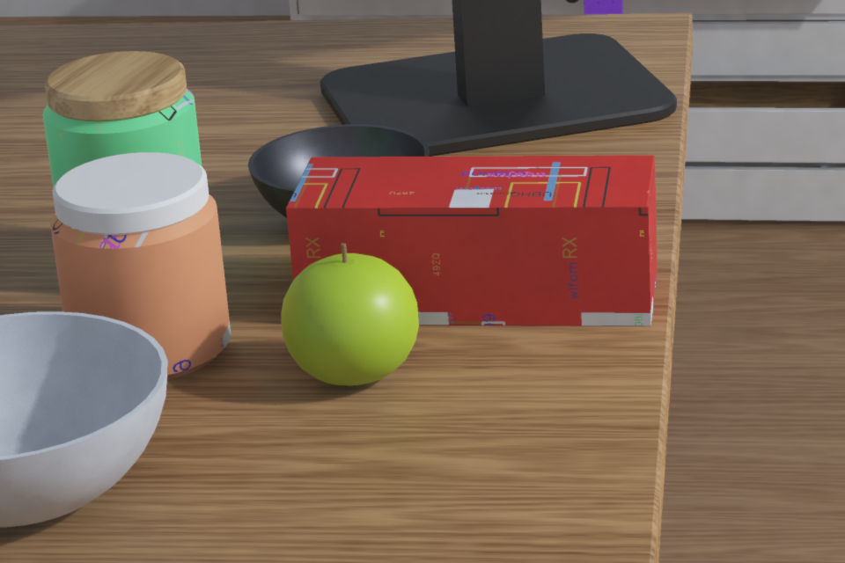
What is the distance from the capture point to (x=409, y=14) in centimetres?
325.4

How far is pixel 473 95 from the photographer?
1.530 meters

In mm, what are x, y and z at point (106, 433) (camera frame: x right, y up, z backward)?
(-145, -70, -1041)

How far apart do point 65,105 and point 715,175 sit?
2.000 meters

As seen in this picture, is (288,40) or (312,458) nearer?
(312,458)

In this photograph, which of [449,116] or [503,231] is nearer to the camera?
[503,231]

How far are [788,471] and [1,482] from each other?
5.492 ft

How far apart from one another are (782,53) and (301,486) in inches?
86.37

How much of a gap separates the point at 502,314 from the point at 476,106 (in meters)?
0.318

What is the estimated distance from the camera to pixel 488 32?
1.514 m

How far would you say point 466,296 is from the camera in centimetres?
124.3

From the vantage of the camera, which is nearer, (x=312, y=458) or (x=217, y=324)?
(x=312, y=458)

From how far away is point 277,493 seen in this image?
1.097m

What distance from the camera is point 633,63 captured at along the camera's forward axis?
5.214ft

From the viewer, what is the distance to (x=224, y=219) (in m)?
1.408

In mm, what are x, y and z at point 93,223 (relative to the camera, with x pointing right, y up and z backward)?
(-170, 30, -1174)

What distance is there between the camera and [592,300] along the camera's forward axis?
123.3 cm
